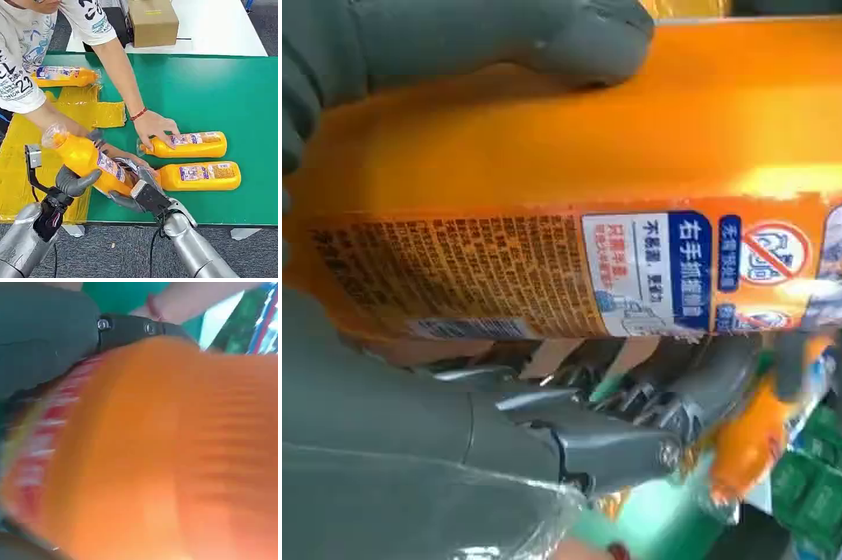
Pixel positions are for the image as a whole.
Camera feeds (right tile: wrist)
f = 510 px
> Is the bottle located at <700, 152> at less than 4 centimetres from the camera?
No.
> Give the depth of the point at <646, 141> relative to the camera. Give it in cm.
Looks like 10.2 centimetres.
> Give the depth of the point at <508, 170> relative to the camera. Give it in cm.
Approximately 10.7 centimetres.
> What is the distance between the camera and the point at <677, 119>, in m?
It's 0.101 metres away.
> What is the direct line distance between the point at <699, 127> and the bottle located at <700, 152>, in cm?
~0.5 centimetres
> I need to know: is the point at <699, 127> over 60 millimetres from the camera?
Yes.
